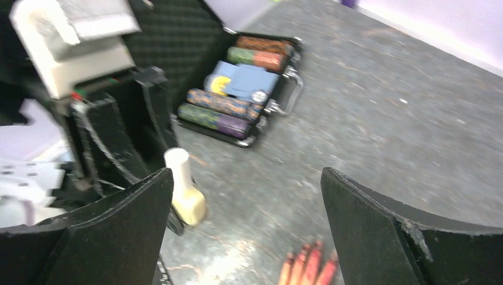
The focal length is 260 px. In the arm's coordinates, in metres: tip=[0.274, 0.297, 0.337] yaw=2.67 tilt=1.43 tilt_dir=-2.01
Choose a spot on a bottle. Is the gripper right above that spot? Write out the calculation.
Bottle: pixel (189, 201)
Going straight down, the gripper lands at: (298, 251)
Gap right in the picture: about -0.056 m
Gap up in the picture: about 0.000 m
Picture right, in the arm's axes = (cos(yaw), sin(yaw)) = (cos(2.67), sin(2.67)) = (-0.891, 0.454)
Picture up, in the arm's axes = (-sin(yaw), cos(yaw)) = (-0.454, -0.891)
Move = gap right * picture right + gap up * picture up = -0.056 * (-0.891, 0.454) + 0.000 * (-0.454, -0.891) = (0.050, -0.025) m
Goal = tip + move = (0.274, 0.297) + (0.050, -0.025) = (0.324, 0.272) m
Distance to move = sqrt(0.050^2 + (-0.025)^2) = 0.056 m
Lined up (within 0.02 m)? 0.056 >= 0.02, so no
